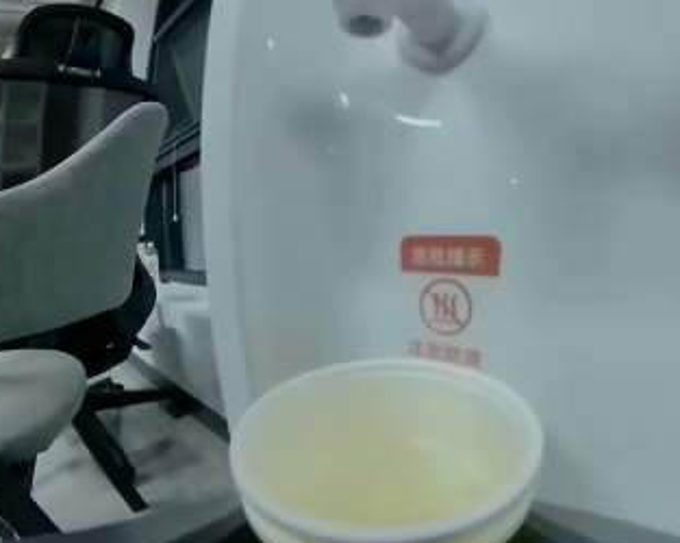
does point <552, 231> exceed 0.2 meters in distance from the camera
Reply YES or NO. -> NO
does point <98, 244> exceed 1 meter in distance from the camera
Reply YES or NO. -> NO
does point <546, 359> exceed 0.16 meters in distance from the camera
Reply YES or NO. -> NO
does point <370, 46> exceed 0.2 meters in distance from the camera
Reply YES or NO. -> NO
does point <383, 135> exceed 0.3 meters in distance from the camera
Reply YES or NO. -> NO
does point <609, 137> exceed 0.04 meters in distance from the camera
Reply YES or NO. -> YES
